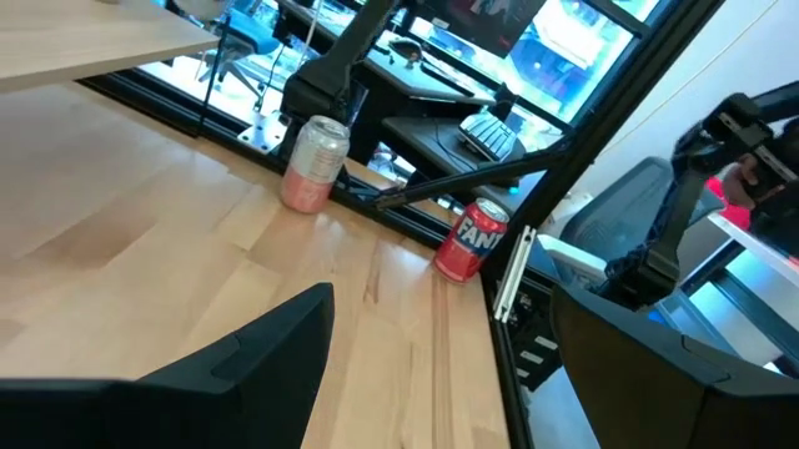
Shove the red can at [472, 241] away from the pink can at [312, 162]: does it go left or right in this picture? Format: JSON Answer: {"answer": "right"}
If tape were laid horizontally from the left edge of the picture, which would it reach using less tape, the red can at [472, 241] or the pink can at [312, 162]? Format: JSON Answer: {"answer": "the pink can"}
